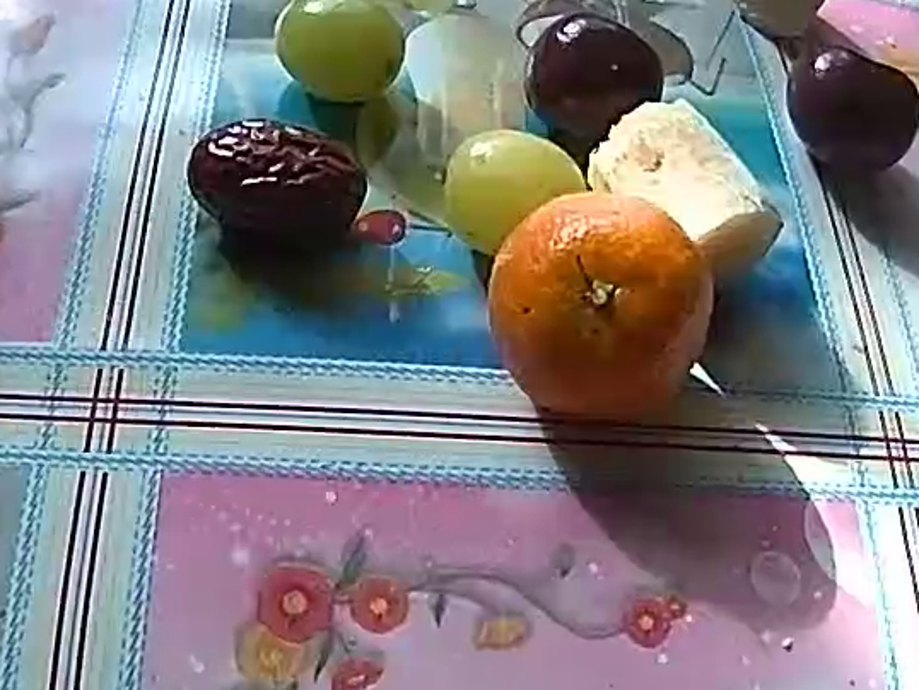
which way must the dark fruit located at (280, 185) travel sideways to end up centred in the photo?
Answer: right
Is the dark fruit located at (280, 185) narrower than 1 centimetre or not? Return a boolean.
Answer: false
